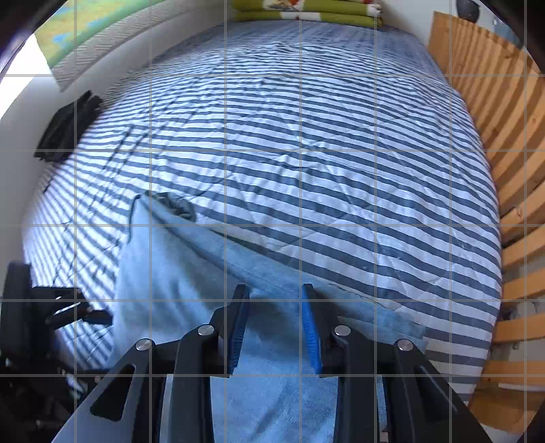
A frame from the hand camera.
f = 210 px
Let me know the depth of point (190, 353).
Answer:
63 mm.
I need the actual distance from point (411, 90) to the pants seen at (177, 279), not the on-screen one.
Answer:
511 mm.
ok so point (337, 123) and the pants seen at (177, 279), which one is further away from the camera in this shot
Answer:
Point (337, 123).
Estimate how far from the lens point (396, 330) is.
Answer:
130 mm.
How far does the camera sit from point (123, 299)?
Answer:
168 mm.
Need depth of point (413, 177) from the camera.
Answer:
204 mm.
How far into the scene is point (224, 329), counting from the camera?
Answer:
81 mm.
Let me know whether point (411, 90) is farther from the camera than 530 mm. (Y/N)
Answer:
N.
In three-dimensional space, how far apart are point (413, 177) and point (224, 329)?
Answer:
251 mm.
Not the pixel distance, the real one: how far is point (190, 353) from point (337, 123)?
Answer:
296 mm.
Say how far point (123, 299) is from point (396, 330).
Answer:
255 mm.
